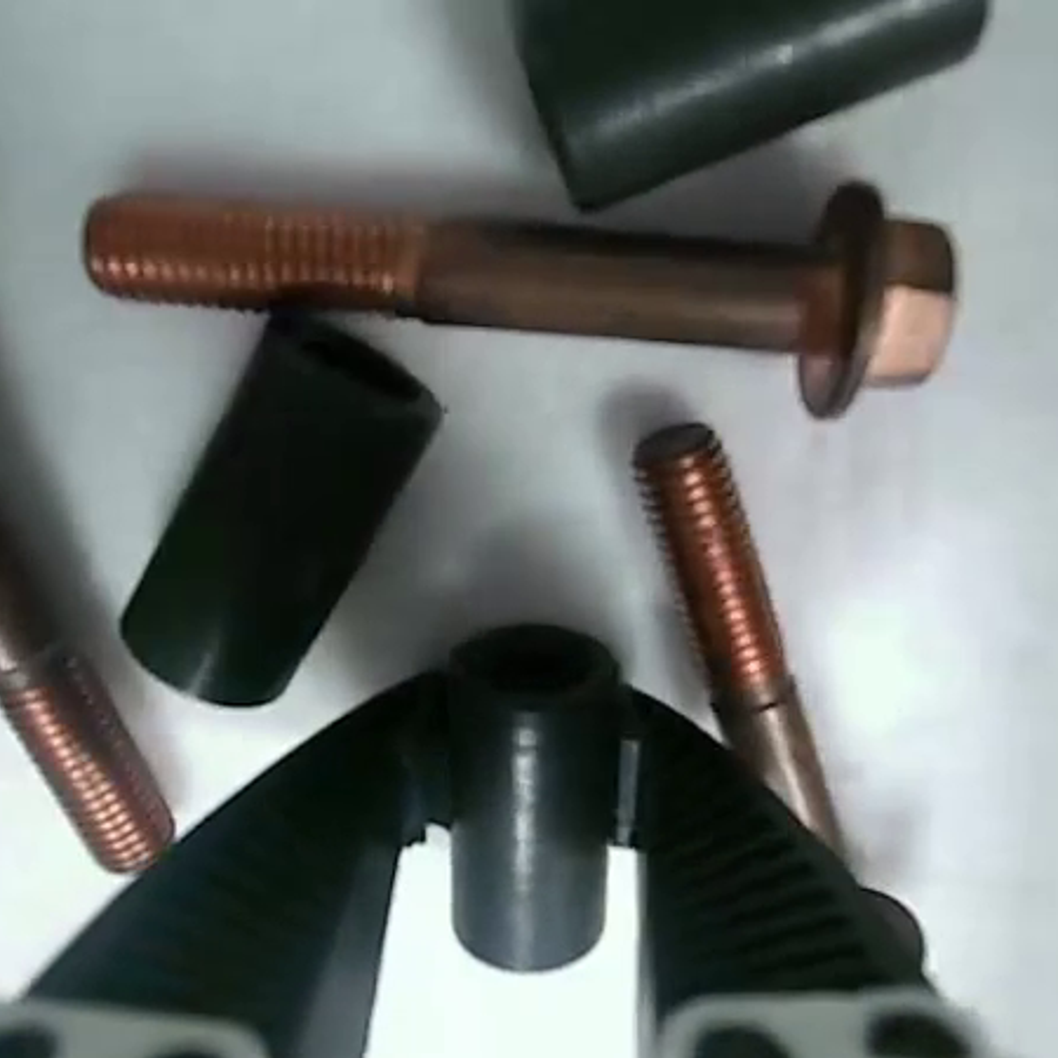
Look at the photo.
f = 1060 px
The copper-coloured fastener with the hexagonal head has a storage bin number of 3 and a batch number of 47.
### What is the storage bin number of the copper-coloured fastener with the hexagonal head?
3

### What does the loose black sleeve at pixel (280, 516) measure across, in centimeters? Answer in JSON.
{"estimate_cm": 1.8}

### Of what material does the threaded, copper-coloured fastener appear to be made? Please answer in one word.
Metal

### Edge to edge, how wide is the short black sleeve at pixel (525, 812), in centimeters? Answer in JSON.
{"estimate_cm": 1.7}

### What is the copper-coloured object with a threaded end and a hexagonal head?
A flanged bolt

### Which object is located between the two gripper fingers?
A black hollow cylinder

